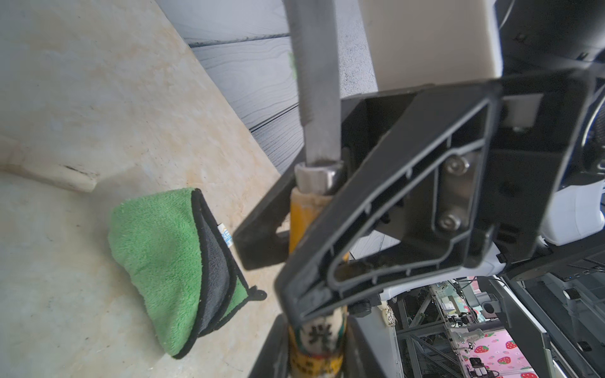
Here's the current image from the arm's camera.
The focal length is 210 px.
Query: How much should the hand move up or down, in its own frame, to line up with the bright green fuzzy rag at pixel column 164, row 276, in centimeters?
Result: down: 5.4 centimeters
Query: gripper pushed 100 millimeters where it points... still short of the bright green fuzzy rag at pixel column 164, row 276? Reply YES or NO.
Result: NO
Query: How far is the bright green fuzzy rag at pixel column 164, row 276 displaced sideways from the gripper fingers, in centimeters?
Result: left: 12.9 centimeters
